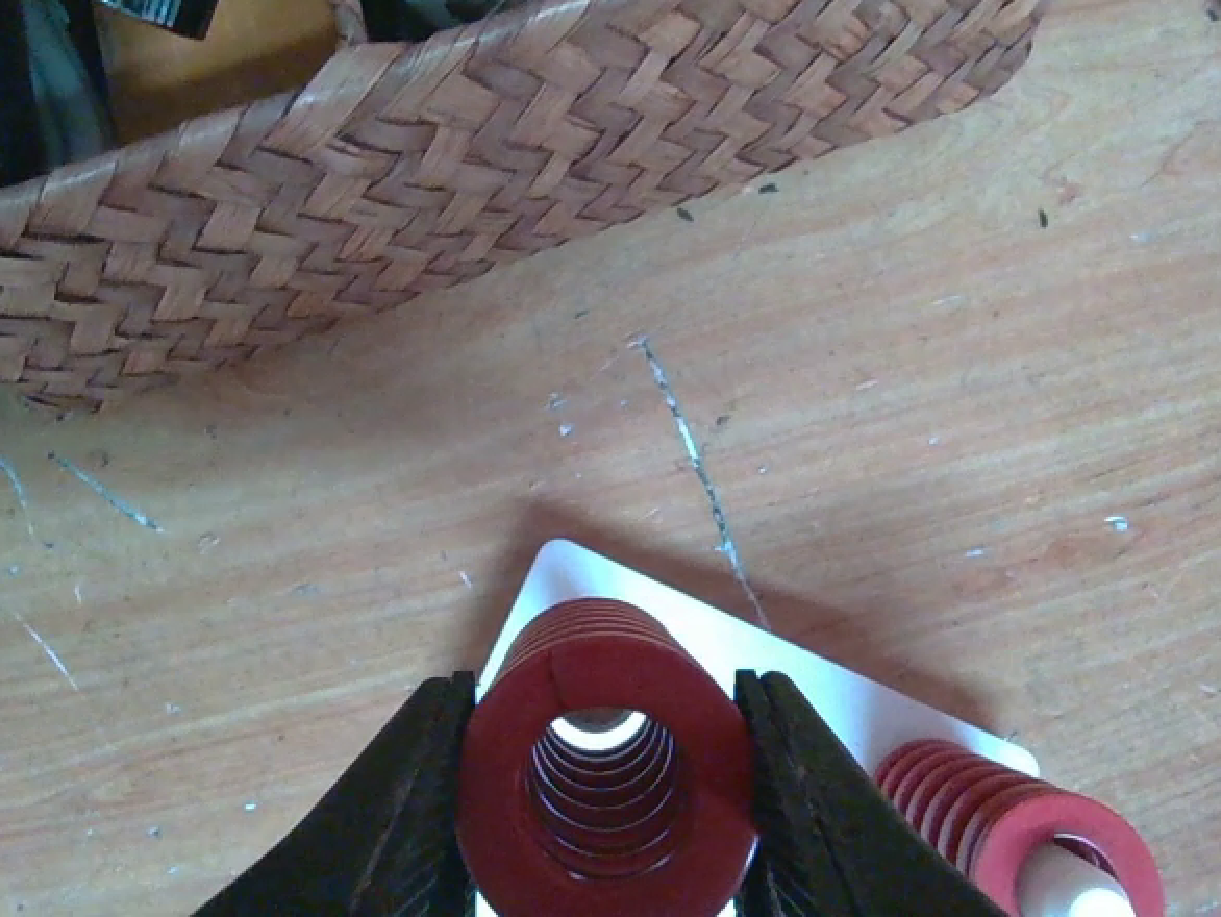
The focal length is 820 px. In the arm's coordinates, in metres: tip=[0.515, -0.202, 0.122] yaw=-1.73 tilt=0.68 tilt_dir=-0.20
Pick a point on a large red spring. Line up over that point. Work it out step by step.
Large red spring: at (584, 822)
Where the gripper would land: (607, 712)
Gap right in the picture ~ -0.003 m
Gap up in the picture ~ -0.012 m
Picture right, in the arm's axes = (cos(yaw), sin(yaw)) = (cos(-1.73), sin(-1.73)) = (-0.159, -0.987)
Picture up, in the arm's axes = (-sin(yaw), cos(yaw)) = (0.987, -0.159)
Move = gap right * picture right + gap up * picture up = -0.003 * (-0.159, -0.987) + (-0.012) * (0.987, -0.159) = (-0.011, 0.005) m
Target = tip + move = (0.515, -0.202) + (-0.011, 0.005) = (0.504, -0.197) m
Distance to move = sqrt((-0.011)**2 + 0.005**2) = 0.012 m
Lined up already (within 0.02 m)? 0.012 < 0.02, so yes
